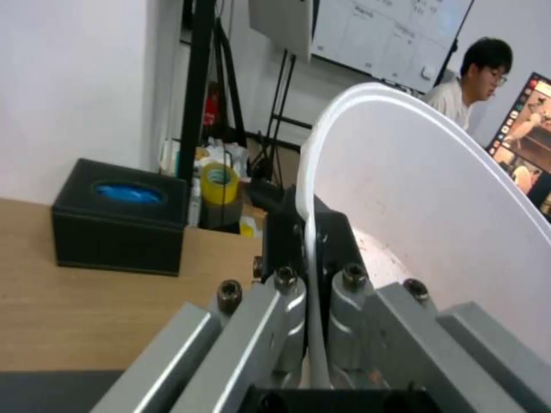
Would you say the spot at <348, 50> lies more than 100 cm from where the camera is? Yes.
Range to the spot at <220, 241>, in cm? 64.5 cm.
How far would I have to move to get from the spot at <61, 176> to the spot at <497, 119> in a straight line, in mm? 4107 mm.
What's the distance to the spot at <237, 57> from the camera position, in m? 2.542 m.
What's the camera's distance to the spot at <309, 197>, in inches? 4.9 in.
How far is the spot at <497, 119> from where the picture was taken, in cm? 322.8 cm.
